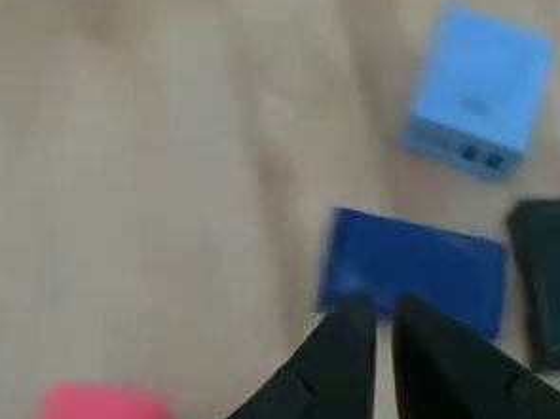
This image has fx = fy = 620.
Trimming one side off the image so that the dark blue block located at (392,256) is cut out, which side goes, the right or left?
Right

If the robot grabbed at the view's centre and missed the dark blue block located at (392,256), on which side of the dark blue block located at (392,256) did that attempt land, right or left?
Left

